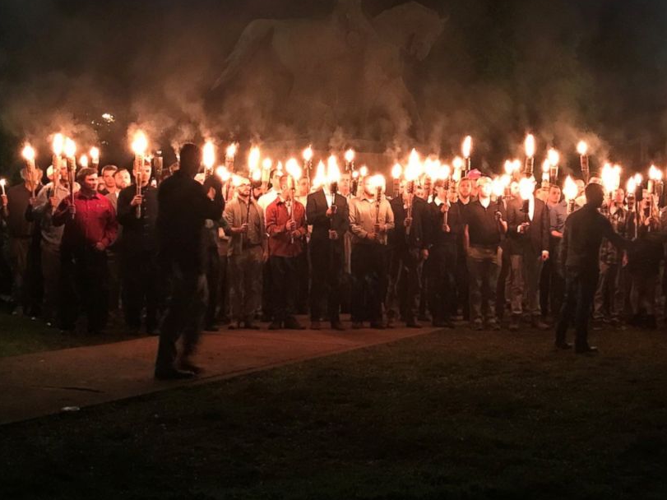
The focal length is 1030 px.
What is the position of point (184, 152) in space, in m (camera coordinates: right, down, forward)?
(-1.34, -0.87, 9.25)

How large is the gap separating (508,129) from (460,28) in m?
3.73

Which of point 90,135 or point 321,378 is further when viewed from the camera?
point 90,135

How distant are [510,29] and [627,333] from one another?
22054mm

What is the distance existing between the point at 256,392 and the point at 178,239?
1555 millimetres

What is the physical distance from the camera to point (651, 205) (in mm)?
16336

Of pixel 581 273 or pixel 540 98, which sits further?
pixel 540 98

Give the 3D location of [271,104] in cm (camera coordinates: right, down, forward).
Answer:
(-166, -392, 2777)

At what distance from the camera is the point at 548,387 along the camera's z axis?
9117 millimetres

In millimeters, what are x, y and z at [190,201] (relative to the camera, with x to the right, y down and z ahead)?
(-1258, -423, 9058)

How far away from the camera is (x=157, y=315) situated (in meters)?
12.5

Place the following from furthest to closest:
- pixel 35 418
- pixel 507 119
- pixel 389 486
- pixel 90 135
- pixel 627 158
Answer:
1. pixel 627 158
2. pixel 507 119
3. pixel 90 135
4. pixel 35 418
5. pixel 389 486

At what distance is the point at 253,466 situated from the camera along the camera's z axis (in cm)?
612

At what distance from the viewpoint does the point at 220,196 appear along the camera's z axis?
30.5 feet

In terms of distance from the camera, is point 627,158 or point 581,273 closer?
point 581,273

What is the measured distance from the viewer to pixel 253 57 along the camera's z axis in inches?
1106

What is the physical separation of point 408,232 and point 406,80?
17438 mm

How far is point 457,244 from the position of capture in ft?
49.3

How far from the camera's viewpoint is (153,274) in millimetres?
12156

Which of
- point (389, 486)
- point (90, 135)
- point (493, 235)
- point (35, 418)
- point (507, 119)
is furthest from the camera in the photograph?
point (507, 119)

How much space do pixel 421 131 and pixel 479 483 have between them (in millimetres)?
23780

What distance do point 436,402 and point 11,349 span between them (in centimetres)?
498

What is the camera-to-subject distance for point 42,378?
8.84m
